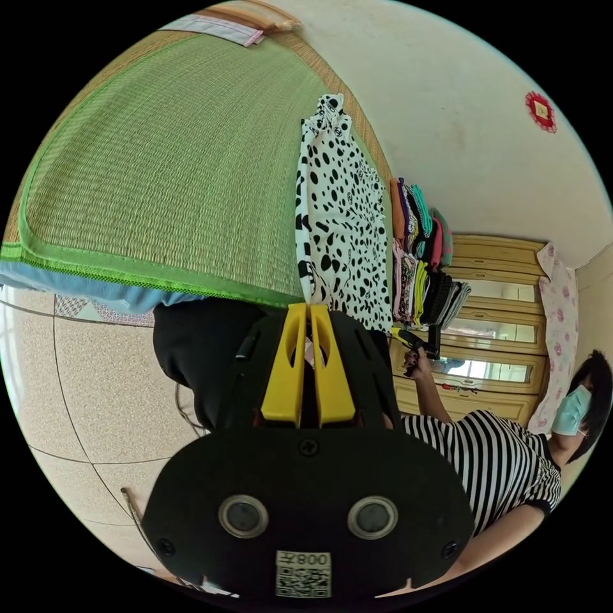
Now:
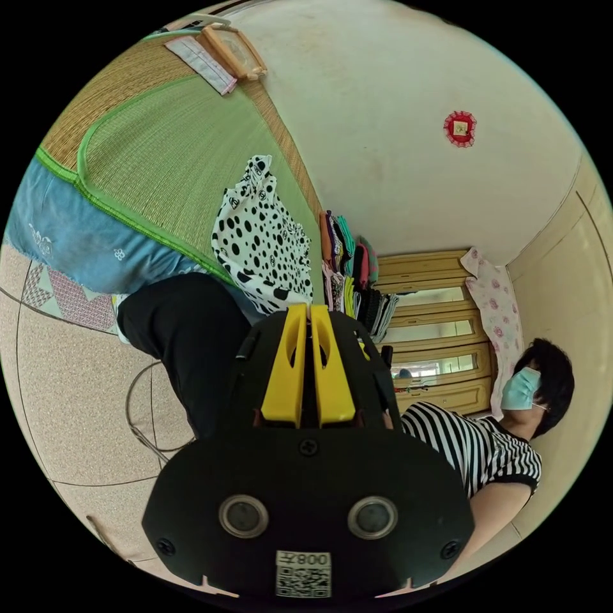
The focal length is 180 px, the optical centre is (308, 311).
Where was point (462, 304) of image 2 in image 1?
[532, 306]
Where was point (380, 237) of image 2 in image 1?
[457, 213]
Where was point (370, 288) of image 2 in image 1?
[440, 272]
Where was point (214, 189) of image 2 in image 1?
[251, 169]
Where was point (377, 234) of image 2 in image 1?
[453, 209]
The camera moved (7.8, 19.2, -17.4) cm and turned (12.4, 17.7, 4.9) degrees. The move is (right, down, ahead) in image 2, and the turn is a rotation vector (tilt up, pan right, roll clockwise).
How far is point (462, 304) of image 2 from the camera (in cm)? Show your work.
In image 1: (532, 306)
Lens distortion: too large to triangulate
Depth by eye ≈ 244.6 cm
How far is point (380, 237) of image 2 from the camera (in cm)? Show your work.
In image 1: (457, 213)
Lens distortion: too large to triangulate
Depth by eye ≈ 272.1 cm
